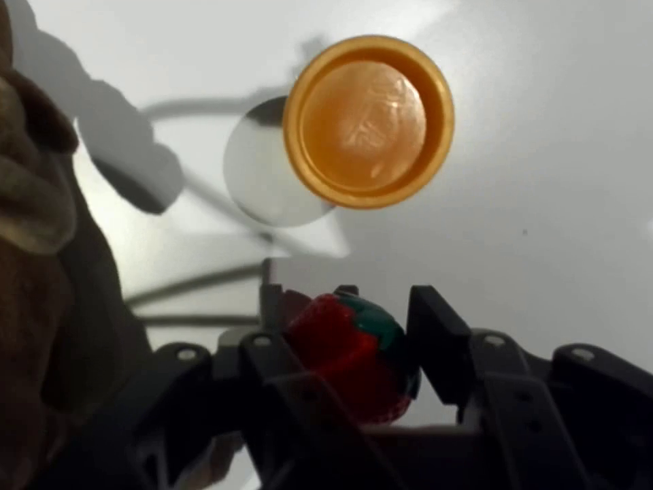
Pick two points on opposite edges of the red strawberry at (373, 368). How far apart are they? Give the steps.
Actual size: about 4.2 cm
Endpoints: (311, 301), (408, 405)
Size in pixels = sqrt((408 - 311)^2 + (405 - 301)^2) = 142 px
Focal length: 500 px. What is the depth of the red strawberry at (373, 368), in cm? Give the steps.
Depth = focal length * actual size / size in pixels = 500 * 4.2 / 142 = 14.8 cm
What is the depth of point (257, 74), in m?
0.20
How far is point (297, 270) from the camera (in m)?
0.21
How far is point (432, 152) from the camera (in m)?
0.15
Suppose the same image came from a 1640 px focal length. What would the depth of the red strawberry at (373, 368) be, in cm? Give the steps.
Depth = focal length * actual size / size in pixels = 1640 * 4.2 / 142 = 48.5 cm
